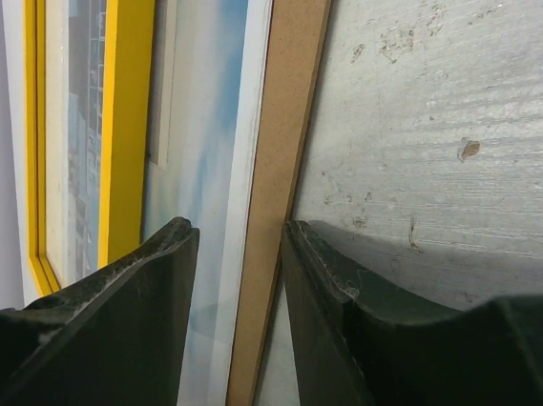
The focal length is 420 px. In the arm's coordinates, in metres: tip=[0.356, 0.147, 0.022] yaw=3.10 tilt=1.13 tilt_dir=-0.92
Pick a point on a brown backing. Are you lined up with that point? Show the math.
Brown backing: pixel (282, 141)
Where the gripper would land if lowered straight down: (270, 222)
Offset right in the image ~ 0.007 m
Offset up in the image ~ 0.031 m
Image right, in the arm's axes = (cos(yaw), sin(yaw)) = (cos(3.10), sin(3.10)) = (-0.999, 0.042)
Image up, in the arm's axes = (-sin(yaw), cos(yaw)) = (-0.042, -0.999)
Move = offset right * image right + offset up * image up = 0.007 * (-0.999, 0.042) + 0.031 * (-0.042, -0.999) = (-0.008, -0.031) m
New position = tip + move = (0.356, 0.147) + (-0.008, -0.031) = (0.348, 0.116) m
Length of the move = sqrt((-0.008)**2 + (-0.031)**2) = 0.032 m
Lined up (within 0.02 m)? 0.032 >= 0.02, so no
